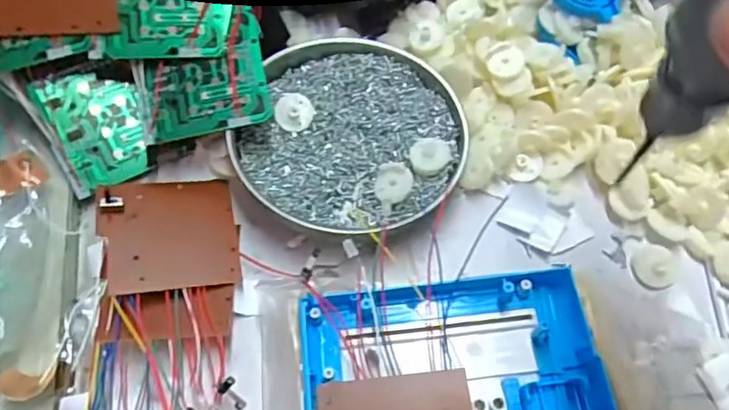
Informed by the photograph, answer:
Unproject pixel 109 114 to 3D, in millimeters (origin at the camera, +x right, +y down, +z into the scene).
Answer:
(-153, -54, 356)

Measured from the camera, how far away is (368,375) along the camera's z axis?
27.4 centimetres

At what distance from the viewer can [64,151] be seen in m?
0.346

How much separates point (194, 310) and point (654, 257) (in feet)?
0.821

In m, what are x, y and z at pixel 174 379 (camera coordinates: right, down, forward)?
(-0.093, 0.085, 0.292)

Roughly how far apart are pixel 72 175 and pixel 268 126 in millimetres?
117

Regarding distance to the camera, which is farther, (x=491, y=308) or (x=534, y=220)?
(x=534, y=220)

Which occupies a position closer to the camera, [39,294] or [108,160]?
[39,294]

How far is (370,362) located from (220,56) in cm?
19.4

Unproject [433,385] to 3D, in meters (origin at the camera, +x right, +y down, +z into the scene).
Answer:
(0.031, 0.081, 0.268)

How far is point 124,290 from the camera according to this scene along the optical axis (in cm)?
30.5

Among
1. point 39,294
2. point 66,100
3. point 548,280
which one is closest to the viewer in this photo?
point 548,280

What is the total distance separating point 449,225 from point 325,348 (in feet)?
0.369

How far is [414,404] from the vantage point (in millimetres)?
266

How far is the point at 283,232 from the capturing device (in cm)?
34.3

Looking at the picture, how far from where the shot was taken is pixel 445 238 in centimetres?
34.5

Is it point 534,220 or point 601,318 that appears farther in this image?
point 534,220

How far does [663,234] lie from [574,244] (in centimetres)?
5.0

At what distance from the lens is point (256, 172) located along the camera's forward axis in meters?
0.346

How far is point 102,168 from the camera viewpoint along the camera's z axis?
0.350m

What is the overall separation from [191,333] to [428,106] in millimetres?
191

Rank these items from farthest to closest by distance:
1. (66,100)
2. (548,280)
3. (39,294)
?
(66,100), (39,294), (548,280)

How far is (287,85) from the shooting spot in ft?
1.222
